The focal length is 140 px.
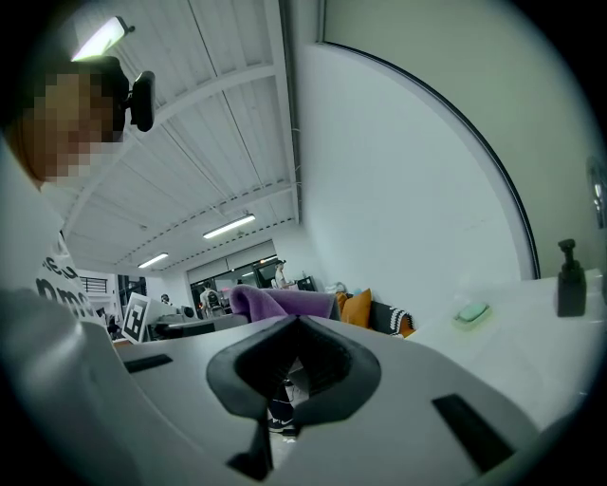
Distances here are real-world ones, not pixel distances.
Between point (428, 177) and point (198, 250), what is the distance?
16.197ft

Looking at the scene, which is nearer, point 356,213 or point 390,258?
point 390,258

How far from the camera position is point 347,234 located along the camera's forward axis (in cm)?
128.5

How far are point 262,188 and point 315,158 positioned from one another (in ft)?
4.669

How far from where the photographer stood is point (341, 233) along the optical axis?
1413 mm

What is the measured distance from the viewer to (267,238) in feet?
13.211

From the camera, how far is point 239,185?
7.309 feet

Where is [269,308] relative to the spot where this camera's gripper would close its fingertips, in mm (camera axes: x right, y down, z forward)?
(-23, 11, 27)

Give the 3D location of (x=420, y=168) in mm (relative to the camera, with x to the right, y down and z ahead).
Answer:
(423, -264, 385)

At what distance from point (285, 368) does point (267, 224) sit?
400.3cm

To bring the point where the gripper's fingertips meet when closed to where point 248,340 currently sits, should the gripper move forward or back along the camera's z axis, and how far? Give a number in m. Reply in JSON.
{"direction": "back", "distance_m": 0.039}

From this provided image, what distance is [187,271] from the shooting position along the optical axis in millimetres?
4114

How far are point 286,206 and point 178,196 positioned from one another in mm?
2234

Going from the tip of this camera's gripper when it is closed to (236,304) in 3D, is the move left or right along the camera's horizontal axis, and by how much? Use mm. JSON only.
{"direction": "left", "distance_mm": 64}

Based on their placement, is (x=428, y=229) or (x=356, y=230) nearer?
(x=428, y=229)

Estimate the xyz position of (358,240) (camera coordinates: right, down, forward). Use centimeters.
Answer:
(46.4, -2.3, 111.0)

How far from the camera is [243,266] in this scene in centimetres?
412.2

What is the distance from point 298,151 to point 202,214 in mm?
2093

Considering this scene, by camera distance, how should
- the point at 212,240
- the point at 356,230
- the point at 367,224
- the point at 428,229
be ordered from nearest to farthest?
the point at 428,229 → the point at 367,224 → the point at 356,230 → the point at 212,240

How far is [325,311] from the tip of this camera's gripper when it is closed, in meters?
0.050

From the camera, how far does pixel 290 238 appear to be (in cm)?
394.2

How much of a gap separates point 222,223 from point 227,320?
3290 millimetres

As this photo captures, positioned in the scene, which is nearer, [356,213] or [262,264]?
[356,213]

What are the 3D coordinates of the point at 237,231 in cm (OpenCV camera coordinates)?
(-171.0, -33.7, 372.0)

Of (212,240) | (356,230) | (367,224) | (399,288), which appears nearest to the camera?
(399,288)

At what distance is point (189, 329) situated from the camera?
0.365ft

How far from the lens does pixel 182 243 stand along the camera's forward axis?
3.085 m
